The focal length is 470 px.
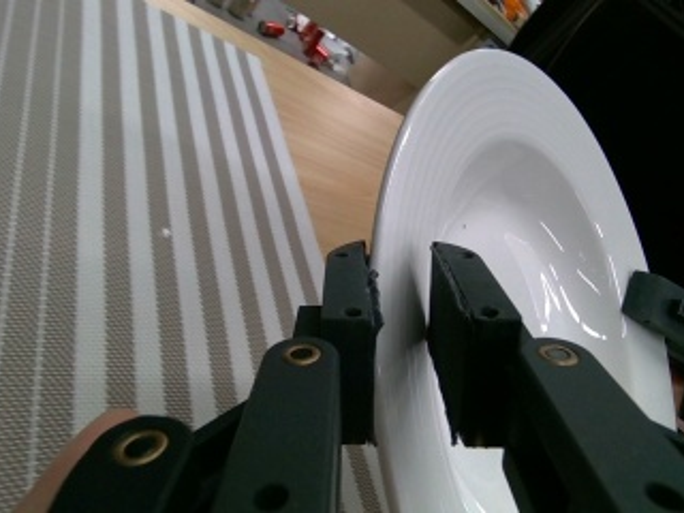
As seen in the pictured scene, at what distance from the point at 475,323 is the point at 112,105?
27.8cm

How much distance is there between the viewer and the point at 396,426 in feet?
0.291

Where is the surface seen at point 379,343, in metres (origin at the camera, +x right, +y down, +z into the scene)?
(0.007, 0.017, 0.090)

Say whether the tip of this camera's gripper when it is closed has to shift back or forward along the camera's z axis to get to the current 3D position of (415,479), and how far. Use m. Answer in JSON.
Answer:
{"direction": "back", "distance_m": 0.023}

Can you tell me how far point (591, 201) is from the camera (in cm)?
21.5

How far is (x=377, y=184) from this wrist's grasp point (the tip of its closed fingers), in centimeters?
33.7

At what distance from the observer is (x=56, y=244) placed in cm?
21.0

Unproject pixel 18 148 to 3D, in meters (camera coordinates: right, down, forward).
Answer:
(-0.154, -0.052, 0.226)

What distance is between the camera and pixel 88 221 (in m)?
0.227

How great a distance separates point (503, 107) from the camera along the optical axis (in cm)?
18.2

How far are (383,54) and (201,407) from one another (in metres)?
1.918

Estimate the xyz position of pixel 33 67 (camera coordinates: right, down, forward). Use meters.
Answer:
(-0.170, -0.104, 0.260)

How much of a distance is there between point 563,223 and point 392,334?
0.507 ft

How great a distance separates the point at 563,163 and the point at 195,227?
0.639 ft

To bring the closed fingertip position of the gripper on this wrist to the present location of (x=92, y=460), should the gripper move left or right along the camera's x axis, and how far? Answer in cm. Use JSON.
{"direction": "left", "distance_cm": 4.3}

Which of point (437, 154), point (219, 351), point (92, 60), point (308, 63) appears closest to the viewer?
point (437, 154)

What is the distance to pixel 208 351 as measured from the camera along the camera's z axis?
22.6 centimetres

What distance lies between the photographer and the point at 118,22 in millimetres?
333

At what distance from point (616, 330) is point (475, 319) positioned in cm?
17.8

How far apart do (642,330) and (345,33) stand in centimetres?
186.6

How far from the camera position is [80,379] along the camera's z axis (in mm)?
185

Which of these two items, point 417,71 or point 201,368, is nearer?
point 201,368

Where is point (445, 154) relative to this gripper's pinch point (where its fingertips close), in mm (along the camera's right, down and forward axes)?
(22, -43, 46)

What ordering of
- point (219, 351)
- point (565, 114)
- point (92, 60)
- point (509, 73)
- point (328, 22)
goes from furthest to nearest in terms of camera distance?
point (328, 22) > point (92, 60) > point (219, 351) > point (565, 114) > point (509, 73)

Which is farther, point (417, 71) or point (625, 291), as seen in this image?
point (417, 71)

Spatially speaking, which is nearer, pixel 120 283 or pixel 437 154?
pixel 437 154

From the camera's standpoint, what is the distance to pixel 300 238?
0.320m
